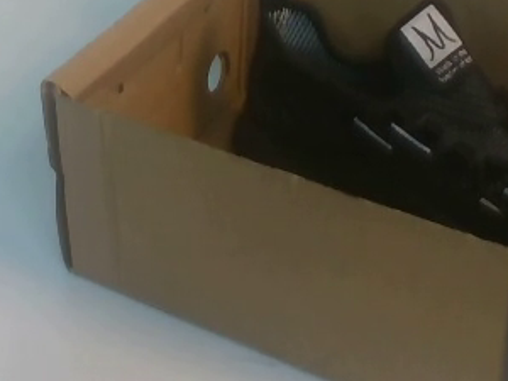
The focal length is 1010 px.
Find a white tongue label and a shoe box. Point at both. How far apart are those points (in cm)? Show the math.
White tongue label: at (429, 31), depth ≈ 55.4 cm
Shoe box: at (371, 297), depth ≈ 45.2 cm
Offset in the image plane ≈ 13.8 cm
Depth offset = 55.4 - 45.2 = 10.2 cm
Distance = √(offset in the image plane² + depth offset²) = √(13.8² + 10.2²) = 17.2 cm
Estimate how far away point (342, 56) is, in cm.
58.7
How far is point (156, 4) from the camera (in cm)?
56.1
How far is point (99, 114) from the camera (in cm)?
47.6
